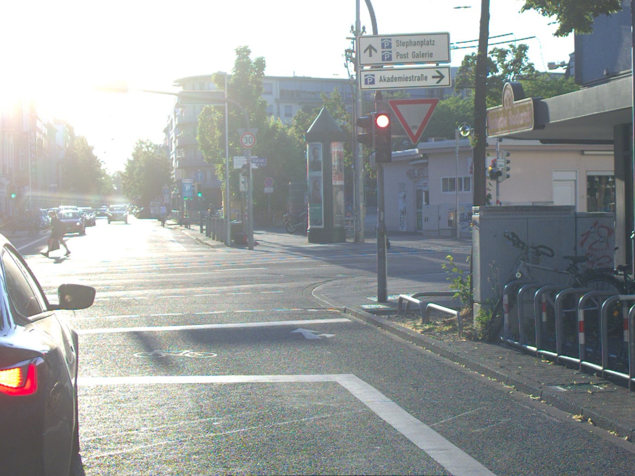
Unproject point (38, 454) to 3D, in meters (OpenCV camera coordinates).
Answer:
(-0.99, 0.76, 4.83)

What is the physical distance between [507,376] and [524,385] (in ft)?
2.20

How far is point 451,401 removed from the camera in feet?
36.5

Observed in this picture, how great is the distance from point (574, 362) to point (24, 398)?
8335mm

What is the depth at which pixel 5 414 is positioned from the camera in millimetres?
4750

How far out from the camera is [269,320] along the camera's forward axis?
19339 mm

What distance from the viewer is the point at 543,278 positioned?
1519 cm

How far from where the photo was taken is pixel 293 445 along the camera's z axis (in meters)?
9.11

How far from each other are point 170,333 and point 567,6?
658 centimetres

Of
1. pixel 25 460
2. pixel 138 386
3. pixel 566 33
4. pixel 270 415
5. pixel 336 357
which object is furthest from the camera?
pixel 566 33

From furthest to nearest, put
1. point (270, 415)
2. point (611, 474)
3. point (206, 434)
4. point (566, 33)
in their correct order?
point (566, 33), point (270, 415), point (206, 434), point (611, 474)

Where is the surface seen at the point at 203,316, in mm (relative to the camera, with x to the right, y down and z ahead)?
(-1661, 1143, 19871)

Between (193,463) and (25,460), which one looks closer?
(25,460)

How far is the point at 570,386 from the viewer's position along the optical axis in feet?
37.5

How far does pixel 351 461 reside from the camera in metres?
8.45

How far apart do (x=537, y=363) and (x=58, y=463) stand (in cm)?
878

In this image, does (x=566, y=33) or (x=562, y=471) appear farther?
(x=566, y=33)

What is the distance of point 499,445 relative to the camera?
357 inches

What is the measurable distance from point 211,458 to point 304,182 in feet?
216

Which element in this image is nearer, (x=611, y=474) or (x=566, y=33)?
(x=611, y=474)

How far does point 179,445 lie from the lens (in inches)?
355

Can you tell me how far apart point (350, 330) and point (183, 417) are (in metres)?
7.63

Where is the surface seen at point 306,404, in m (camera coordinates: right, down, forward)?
(-0.09, 1.34, 11.05)
